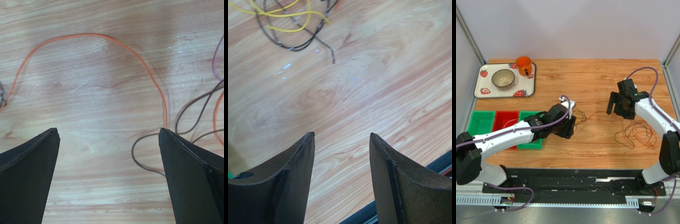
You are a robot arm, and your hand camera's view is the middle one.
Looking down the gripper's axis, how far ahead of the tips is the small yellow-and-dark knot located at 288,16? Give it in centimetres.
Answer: 14.0 centimetres along the approach axis.
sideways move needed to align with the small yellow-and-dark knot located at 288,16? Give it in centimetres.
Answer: I'd say 5.9 centimetres to the left.
